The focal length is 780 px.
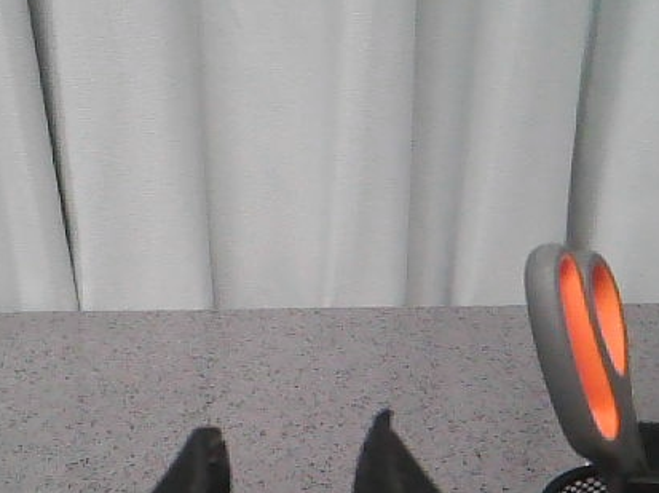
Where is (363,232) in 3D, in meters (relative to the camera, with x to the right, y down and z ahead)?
(0.026, -0.011, 0.614)

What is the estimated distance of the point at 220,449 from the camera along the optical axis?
0.106 metres

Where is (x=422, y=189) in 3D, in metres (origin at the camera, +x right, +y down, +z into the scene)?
(0.074, -0.046, 0.635)

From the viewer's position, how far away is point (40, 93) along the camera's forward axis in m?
0.544

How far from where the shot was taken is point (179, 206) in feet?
1.940

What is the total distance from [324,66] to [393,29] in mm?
60

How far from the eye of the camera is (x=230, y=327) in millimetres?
604

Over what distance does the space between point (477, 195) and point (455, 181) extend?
0.070 ft

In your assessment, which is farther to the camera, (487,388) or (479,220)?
(479,220)

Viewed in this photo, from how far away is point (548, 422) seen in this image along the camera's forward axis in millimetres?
519

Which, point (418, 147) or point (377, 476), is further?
point (418, 147)

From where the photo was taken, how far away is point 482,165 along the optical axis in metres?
0.611

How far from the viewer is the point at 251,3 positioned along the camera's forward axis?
574 mm

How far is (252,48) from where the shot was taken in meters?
0.587

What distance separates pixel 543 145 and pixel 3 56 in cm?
39.6

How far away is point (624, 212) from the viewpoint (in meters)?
0.649

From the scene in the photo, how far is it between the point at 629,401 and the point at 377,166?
0.334 metres

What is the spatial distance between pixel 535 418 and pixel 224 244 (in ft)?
0.914

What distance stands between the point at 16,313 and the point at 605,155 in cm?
47.9

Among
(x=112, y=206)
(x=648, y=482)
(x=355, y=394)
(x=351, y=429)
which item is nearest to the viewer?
(x=648, y=482)

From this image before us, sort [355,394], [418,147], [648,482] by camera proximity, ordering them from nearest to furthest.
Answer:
[648,482] < [355,394] < [418,147]

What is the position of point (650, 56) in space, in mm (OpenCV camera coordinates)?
(236, -140, 598)

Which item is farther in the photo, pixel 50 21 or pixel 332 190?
pixel 332 190
